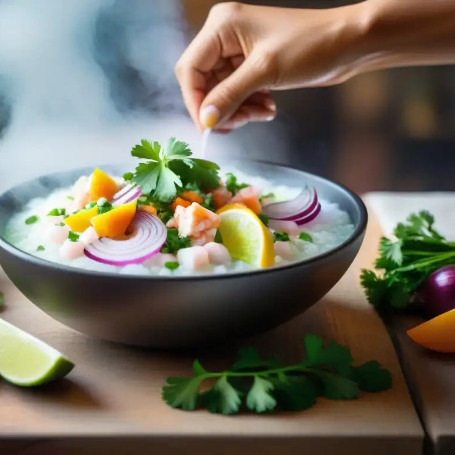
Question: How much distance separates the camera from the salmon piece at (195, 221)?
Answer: It's roughly 61 centimeters from the lens.

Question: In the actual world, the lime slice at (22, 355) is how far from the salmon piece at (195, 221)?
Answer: Around 12 centimeters, point to point.

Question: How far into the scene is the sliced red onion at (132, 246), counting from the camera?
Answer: About 60 centimeters from the camera.

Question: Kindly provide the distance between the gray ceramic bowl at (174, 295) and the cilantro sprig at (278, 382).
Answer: 8 centimeters or so.

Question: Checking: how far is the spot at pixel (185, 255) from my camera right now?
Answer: Somewhere near 60 centimeters.

